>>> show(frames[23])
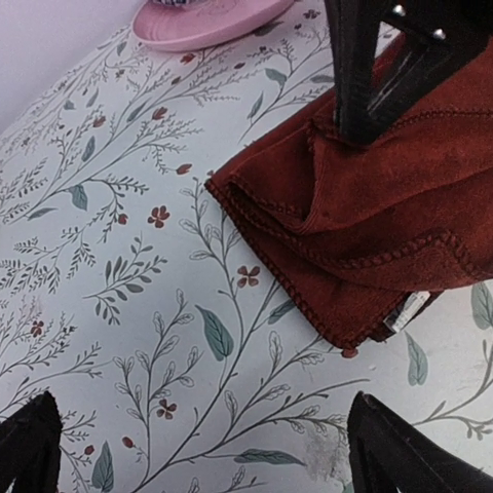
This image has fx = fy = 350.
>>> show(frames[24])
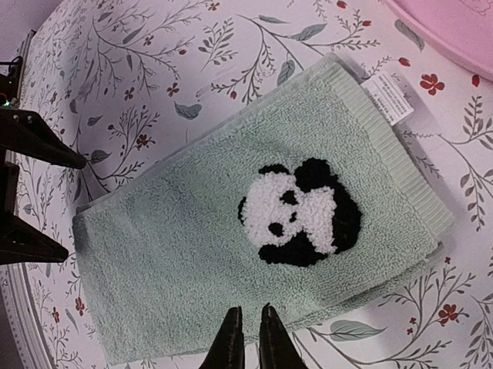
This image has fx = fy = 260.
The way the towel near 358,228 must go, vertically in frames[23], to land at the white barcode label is down.
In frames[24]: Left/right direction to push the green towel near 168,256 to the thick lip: right.
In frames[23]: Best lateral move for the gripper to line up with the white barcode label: right.
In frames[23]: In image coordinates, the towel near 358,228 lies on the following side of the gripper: right.
